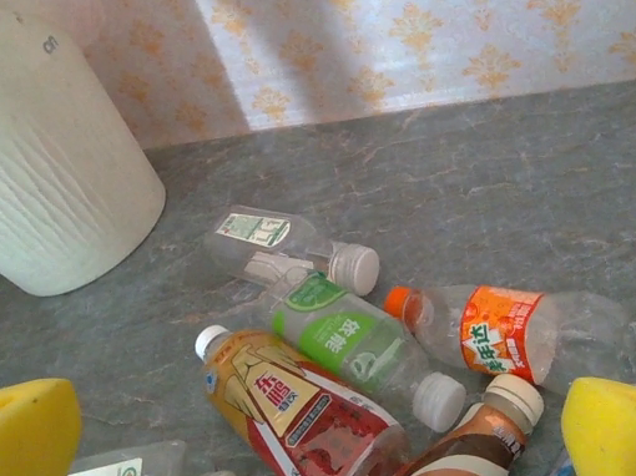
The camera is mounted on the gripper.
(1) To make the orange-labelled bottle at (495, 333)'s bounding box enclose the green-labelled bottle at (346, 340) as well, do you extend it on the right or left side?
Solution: Left.
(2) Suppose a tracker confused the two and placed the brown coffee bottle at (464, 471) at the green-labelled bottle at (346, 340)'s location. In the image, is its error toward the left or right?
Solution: Left.
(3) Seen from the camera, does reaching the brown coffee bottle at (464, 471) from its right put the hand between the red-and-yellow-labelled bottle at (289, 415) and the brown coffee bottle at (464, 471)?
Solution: No.
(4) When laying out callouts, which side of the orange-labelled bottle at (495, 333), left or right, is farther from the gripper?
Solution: Right.
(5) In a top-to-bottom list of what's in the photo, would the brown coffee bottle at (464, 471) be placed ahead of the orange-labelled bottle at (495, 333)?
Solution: No.
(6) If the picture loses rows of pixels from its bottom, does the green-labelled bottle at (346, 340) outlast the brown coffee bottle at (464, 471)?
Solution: Yes.
